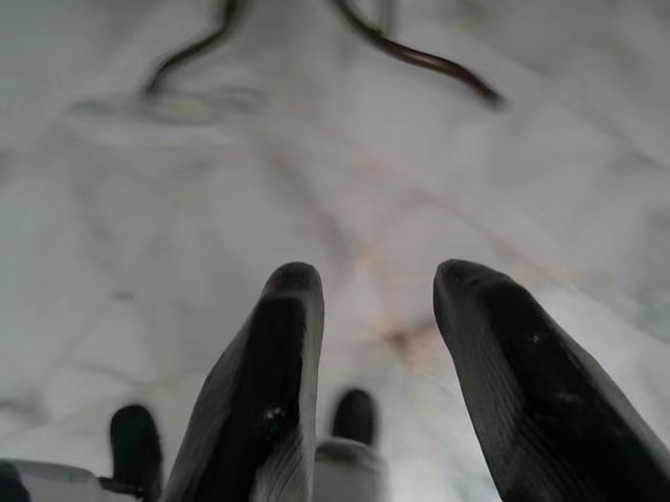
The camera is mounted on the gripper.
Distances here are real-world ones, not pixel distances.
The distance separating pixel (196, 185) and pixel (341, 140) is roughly 0.29 metres.
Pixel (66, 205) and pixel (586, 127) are 1.01 metres apart.
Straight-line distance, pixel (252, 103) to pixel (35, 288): 0.55 metres.
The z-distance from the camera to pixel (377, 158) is 0.79 metres.
